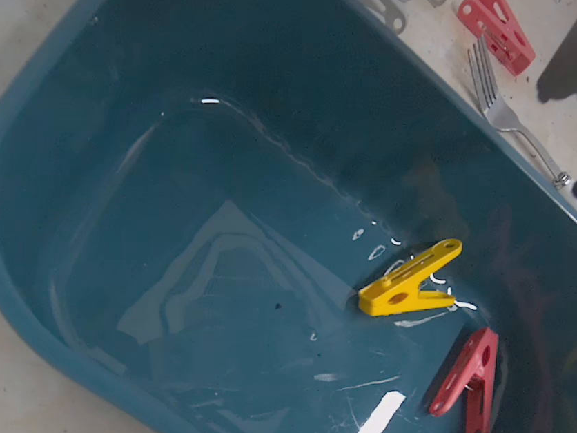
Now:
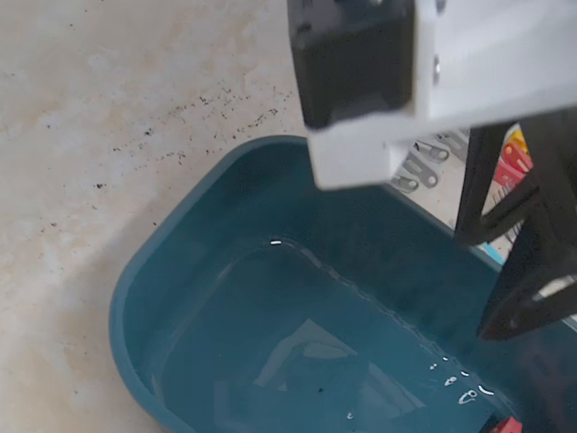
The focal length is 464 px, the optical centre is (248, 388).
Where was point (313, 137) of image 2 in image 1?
moved
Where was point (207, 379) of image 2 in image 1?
[133, 298]
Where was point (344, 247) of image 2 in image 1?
[305, 111]
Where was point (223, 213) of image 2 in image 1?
[139, 46]
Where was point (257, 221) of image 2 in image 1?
[187, 67]
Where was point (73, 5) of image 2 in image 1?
out of view
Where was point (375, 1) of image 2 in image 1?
moved
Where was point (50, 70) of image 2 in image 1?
out of view
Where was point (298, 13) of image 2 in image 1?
out of view
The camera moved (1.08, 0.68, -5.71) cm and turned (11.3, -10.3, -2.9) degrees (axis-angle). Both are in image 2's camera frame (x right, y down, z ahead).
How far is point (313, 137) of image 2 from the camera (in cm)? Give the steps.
Match in image 1: it moved, so can't triangulate
Estimated depth ≈ 13.3 cm
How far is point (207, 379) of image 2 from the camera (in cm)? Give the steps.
Match in image 1: (133, 298)
Lens distortion: small, but non-square pixels can throw off triangulation
Estimated depth ≈ 24.7 cm
